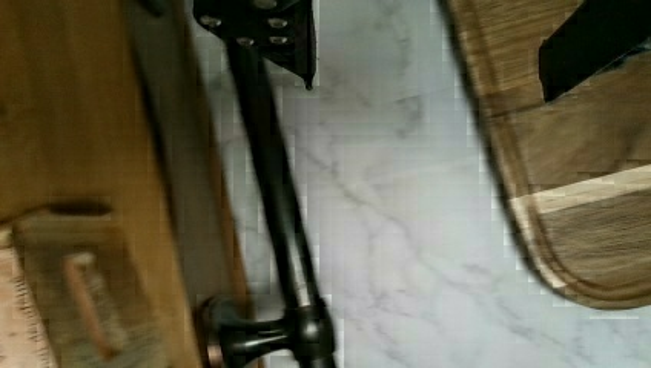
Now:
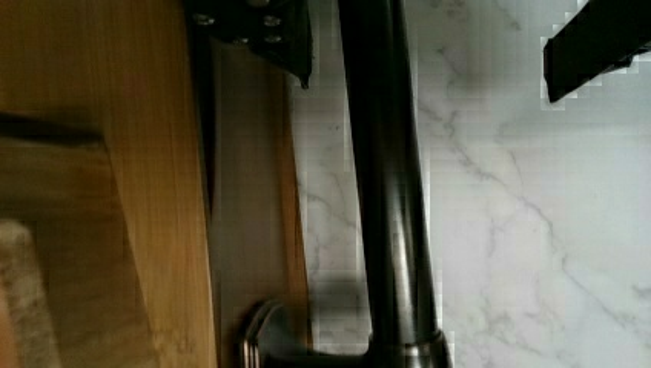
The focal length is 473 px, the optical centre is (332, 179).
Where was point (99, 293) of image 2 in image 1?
[127, 284]
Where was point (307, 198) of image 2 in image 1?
[244, 229]
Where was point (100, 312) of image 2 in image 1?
[129, 293]
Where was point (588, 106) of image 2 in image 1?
[421, 150]
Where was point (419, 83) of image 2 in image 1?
[312, 145]
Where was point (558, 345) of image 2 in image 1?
[421, 309]
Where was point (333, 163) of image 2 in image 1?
[260, 204]
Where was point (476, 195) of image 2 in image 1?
[357, 215]
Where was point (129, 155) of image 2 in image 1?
[133, 215]
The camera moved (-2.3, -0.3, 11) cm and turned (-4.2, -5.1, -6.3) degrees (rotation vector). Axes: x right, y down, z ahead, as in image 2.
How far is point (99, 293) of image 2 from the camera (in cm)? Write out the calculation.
In image 1: (127, 284)
Lens distortion: small
Without the rotation = (127, 284) rotated by (4.2, 5.1, 6.3) degrees = (169, 226)
Shift in x = 169 - 99 = 70 px
Pixels from centre = 169 - 332 = -163 px
Depth = (focal length × move right - pixels from centre × move ahead) / shift = (473 × (-2.3) - (-163) × 11) / 70 = (-1087.9 - (-1793)) / 70 = 705.1 / 70 = 10.1 cm
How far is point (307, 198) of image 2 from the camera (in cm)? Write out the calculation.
In image 1: (244, 229)
Lens distortion: small
Without the rotation = (244, 229) rotated by (4.2, 5.1, 6.3) degrees = (284, 186)
Shift in x = 284 - 307 = -23 px
Pixels from centre = 284 - 332 = -48 px
Depth = (focal length × move right - pixels from centre × move ahead) / shift = (473 × (-2.3) - (-48) × 11) / (-23) = (-1087.9 - (-528)) / (-23) = -559.9 / (-23) = 24.3 cm
